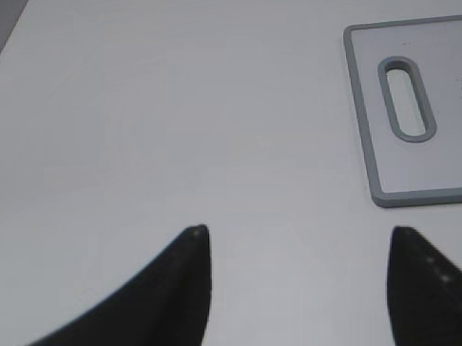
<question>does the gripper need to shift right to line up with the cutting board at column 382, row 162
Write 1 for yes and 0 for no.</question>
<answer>1</answer>
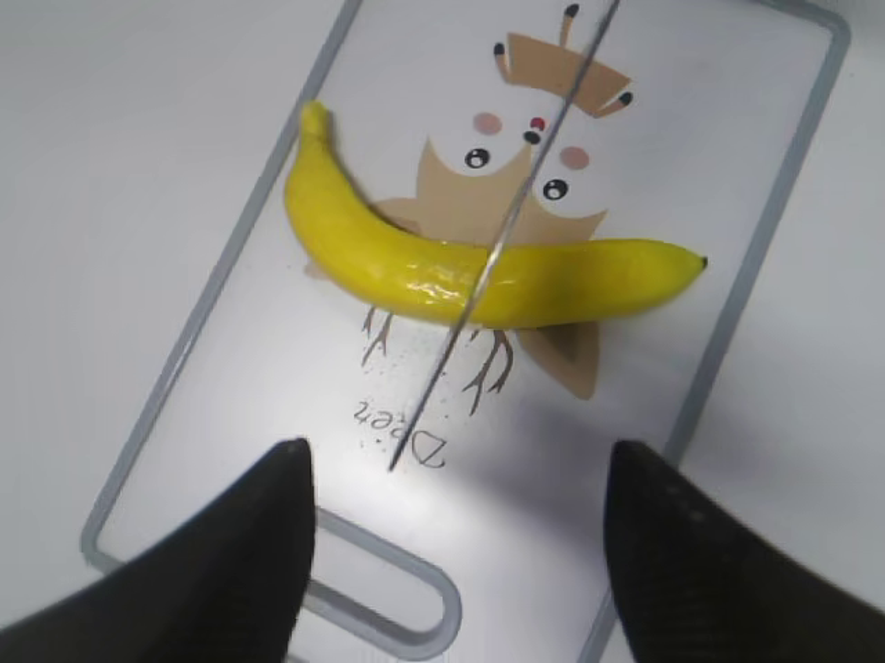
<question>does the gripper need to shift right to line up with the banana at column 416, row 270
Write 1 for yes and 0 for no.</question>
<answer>0</answer>
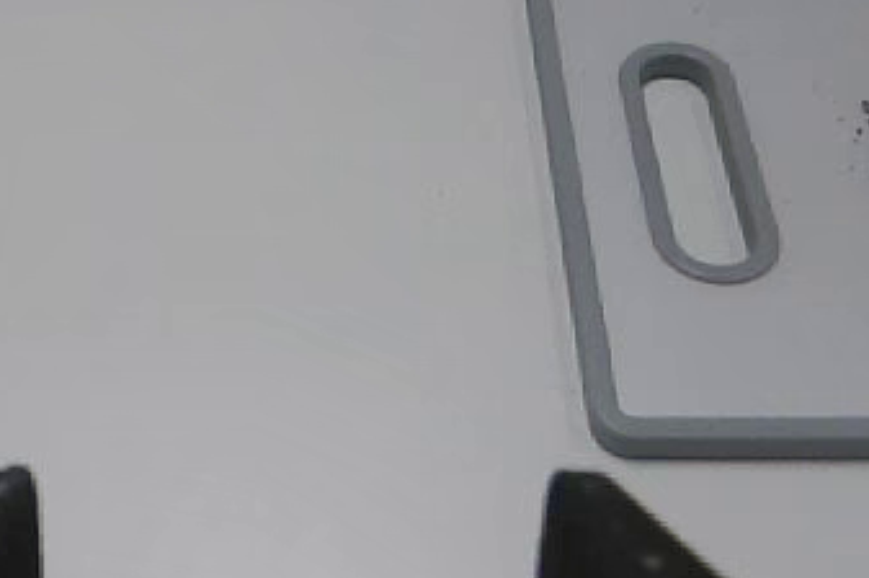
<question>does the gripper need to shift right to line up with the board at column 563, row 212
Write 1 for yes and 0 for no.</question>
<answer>1</answer>
